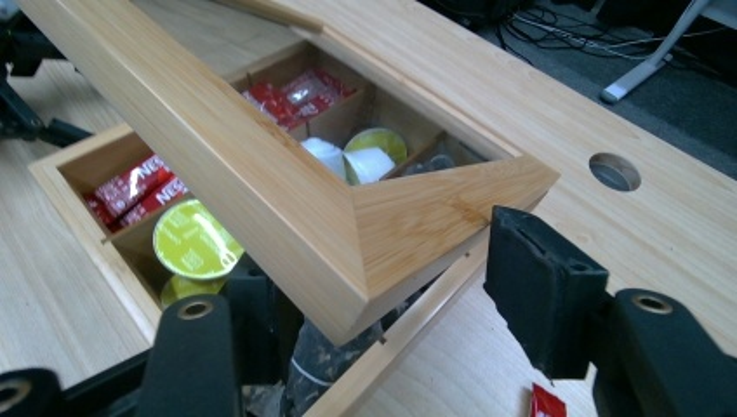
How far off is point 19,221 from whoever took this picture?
Maybe 28.3 centimeters.

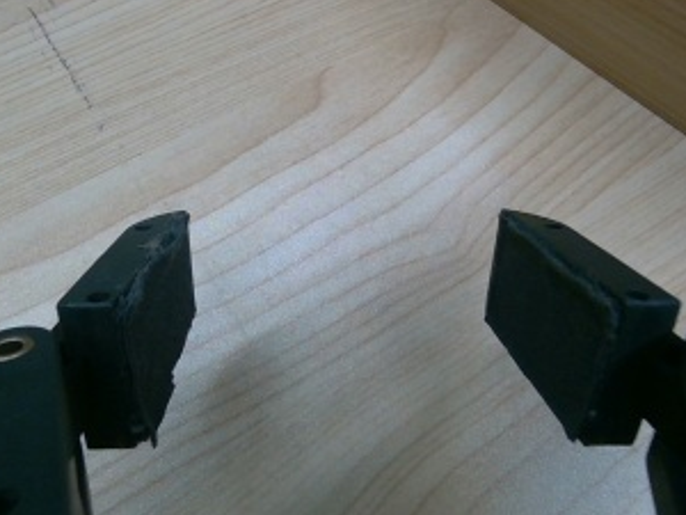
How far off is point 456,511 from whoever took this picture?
Maybe 10.1 centimeters.

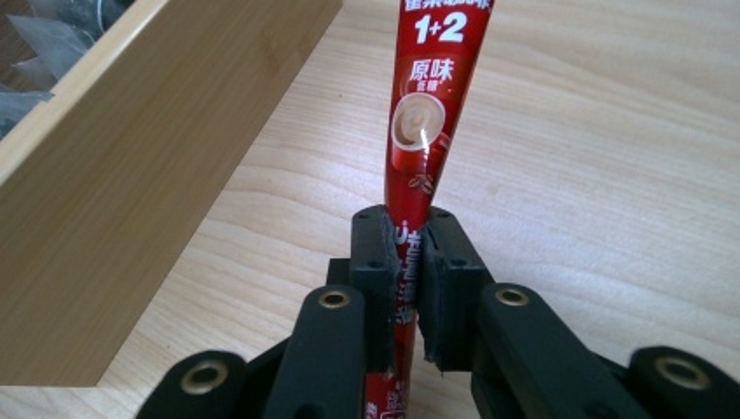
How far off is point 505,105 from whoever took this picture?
Maybe 17.7 centimeters.

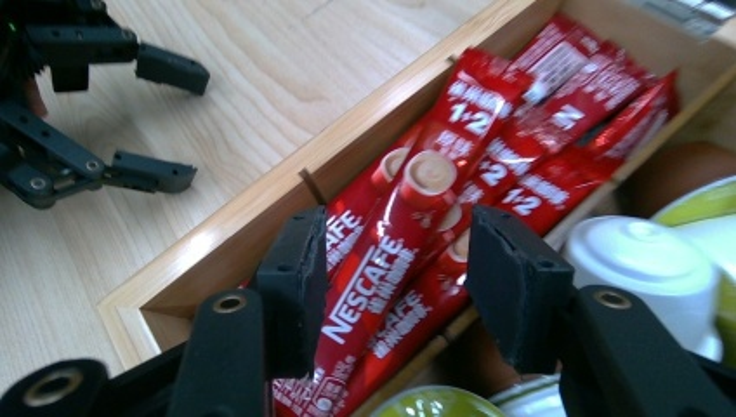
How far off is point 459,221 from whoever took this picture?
Maybe 12.9 centimeters.

